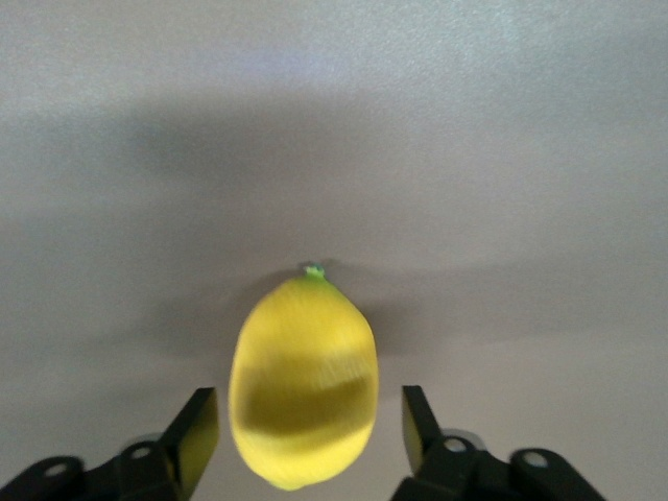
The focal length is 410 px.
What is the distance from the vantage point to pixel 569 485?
9.2cm

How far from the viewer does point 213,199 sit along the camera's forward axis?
17.2 cm

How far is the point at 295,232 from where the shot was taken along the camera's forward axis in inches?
7.00

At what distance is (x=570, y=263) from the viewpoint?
184 mm

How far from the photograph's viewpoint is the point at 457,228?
177 mm

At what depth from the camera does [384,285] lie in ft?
0.62

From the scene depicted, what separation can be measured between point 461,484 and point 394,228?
0.350ft

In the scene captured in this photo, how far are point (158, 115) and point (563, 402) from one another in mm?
242

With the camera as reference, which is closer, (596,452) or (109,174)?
(109,174)

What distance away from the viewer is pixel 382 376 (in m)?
0.21

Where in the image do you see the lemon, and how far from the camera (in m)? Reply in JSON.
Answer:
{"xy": [304, 381], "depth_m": 0.143}

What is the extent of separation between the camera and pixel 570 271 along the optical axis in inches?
7.31

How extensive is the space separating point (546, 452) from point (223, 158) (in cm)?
14.9

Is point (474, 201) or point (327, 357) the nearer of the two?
point (327, 357)

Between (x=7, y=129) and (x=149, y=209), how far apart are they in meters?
0.06

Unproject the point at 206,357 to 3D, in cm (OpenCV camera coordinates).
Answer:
(-6.6, 5.3, 20.3)

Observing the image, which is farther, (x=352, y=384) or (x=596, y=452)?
(x=596, y=452)

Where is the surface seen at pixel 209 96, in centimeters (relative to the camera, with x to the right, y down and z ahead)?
(-5.0, -6.1, 15.6)
